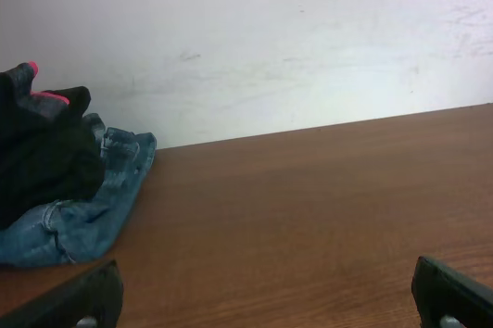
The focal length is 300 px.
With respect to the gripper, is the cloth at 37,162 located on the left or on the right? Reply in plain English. With the gripper as reference, the cloth at 37,162 sits to the left.
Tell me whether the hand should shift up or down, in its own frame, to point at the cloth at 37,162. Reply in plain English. In the tool frame, the vertical direction toward the cloth at 37,162 is down.
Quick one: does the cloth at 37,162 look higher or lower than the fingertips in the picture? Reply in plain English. In the picture, the cloth at 37,162 appears higher than the fingertips.
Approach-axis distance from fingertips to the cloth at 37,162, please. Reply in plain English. Measured along the approach axis, the fingertips are short of the cloth at 37,162 by 24.4 cm.
